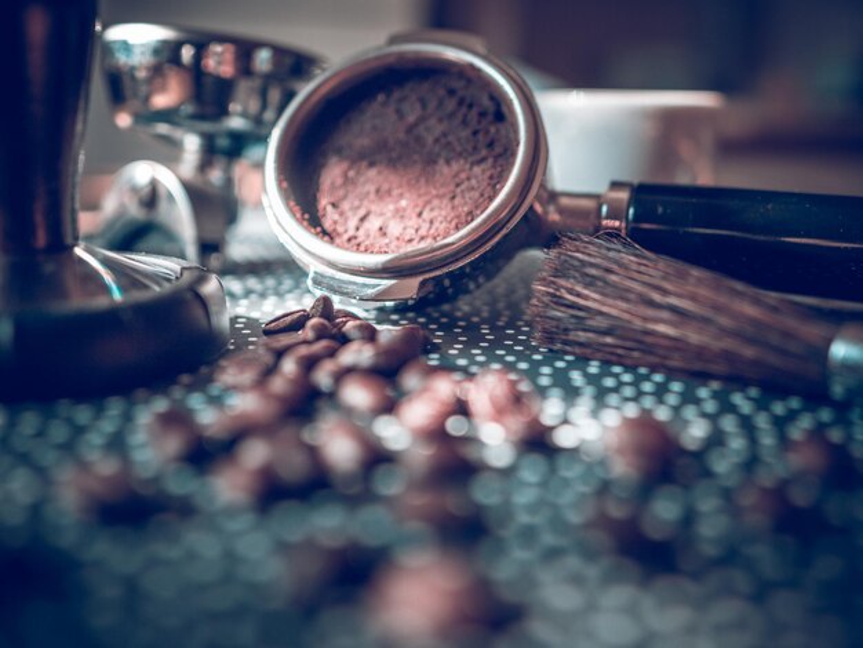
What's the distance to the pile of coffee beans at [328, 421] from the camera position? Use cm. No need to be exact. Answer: 22 centimeters
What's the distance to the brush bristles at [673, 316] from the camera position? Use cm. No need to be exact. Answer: 25 centimeters
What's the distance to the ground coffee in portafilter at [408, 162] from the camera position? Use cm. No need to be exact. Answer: 30 centimeters
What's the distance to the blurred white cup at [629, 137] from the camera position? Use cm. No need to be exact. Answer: 39 centimeters
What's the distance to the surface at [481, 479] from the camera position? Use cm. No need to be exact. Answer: 21 centimeters
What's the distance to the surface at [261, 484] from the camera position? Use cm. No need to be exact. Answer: 20 centimeters
